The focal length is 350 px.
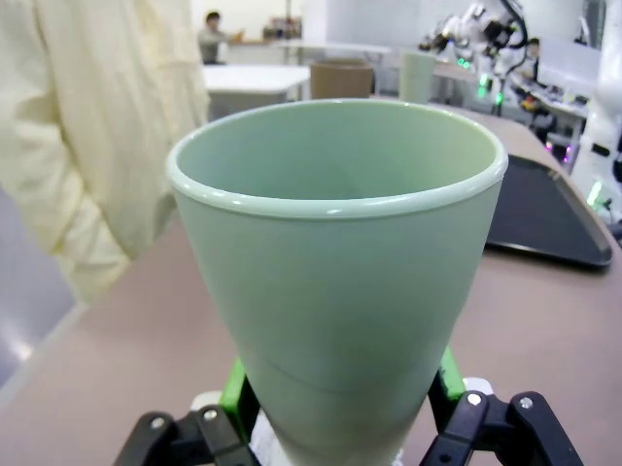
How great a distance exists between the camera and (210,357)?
24.4 centimetres

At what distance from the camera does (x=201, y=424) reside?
0.10 metres

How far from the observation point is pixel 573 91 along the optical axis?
5.691ft

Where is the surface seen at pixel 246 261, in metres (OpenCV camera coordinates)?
(-0.013, 0.005, 0.069)

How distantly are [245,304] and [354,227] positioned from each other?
0.03m

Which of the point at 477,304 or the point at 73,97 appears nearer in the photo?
the point at 477,304

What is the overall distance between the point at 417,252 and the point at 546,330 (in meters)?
0.29

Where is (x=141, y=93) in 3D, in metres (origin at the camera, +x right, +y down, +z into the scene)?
(-0.271, -0.231, 0.487)

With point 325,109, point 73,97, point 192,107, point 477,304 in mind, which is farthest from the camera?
point 192,107

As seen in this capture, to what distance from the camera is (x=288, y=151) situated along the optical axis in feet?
0.41

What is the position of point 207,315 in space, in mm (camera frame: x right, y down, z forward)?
(-86, 63, 279)

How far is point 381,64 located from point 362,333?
3665 millimetres

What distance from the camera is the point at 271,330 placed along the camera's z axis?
0.08 meters

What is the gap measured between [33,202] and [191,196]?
519mm

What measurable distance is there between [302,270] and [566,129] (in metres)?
3.35

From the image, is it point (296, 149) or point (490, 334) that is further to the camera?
point (490, 334)

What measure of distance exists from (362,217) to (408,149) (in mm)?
68

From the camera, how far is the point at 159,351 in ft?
0.80

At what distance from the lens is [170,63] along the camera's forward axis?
0.53m

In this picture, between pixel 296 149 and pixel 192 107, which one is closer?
pixel 296 149

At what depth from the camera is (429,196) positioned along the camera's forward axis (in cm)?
6.1

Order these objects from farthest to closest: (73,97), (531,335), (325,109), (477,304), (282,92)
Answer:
(282,92), (73,97), (477,304), (531,335), (325,109)

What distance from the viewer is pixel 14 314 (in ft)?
3.98
